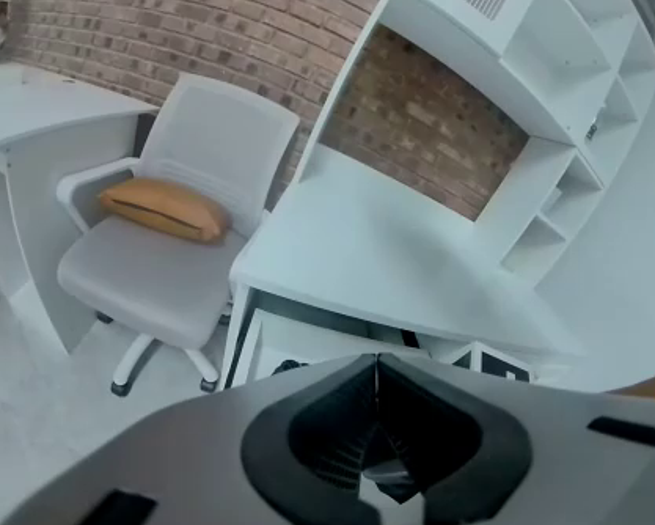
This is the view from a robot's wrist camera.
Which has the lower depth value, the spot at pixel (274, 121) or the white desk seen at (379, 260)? the white desk seen at (379, 260)
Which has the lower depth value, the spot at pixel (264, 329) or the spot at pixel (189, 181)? the spot at pixel (264, 329)
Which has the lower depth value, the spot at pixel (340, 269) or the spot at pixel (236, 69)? the spot at pixel (340, 269)
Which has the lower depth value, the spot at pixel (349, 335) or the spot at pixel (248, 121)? the spot at pixel (349, 335)
